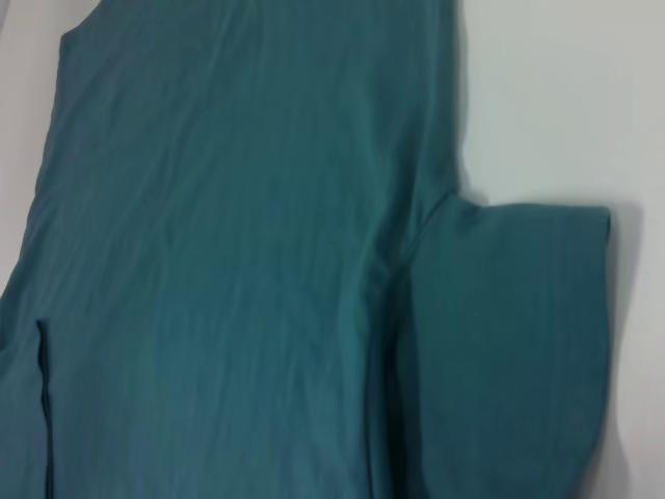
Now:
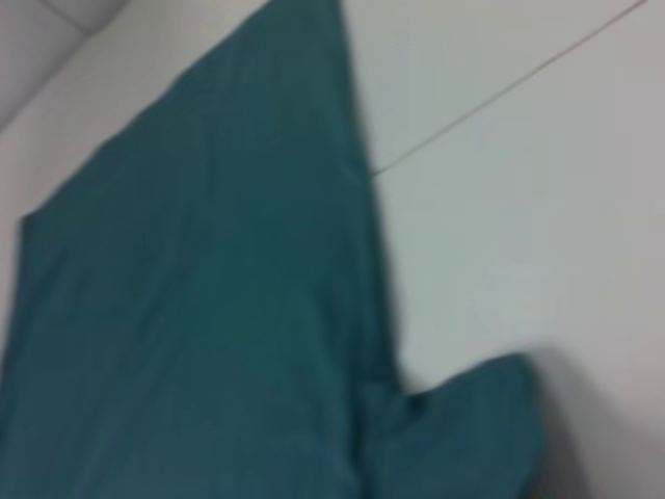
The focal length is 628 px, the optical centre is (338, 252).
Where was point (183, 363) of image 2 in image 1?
[231, 166]
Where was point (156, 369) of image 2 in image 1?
[203, 173]
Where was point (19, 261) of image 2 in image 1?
[64, 78]
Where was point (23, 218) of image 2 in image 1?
[64, 36]
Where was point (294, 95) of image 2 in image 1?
out of view
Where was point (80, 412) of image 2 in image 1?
[128, 218]
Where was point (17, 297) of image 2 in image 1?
[63, 114]
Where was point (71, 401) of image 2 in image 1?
[118, 209]
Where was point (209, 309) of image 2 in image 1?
[258, 110]
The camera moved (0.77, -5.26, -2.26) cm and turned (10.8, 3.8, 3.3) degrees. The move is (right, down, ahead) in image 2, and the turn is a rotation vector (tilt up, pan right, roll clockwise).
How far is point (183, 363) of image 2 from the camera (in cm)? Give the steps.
Match in image 1: (231, 166)
Lens distortion: small
Corrected for the turn = (231, 166) rotated by (-10.8, -3.8, -3.3) degrees = (187, 292)
Shift in y = 292 - 363 = -71 px
Pixels from centre = 292 - 252 = 40 px
Depth = (focal length * move down - pixels from centre * move ahead) / shift = (628 * (-5.26) - 40 * (-2.26)) / (-71) = (-3303.28 - (-90.4)) / (-71) = -3212.88 / (-71) = 45.3 cm
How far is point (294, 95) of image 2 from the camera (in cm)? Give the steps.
Match in image 1: out of view, so can't triangulate
Depth ~ 50.9 cm
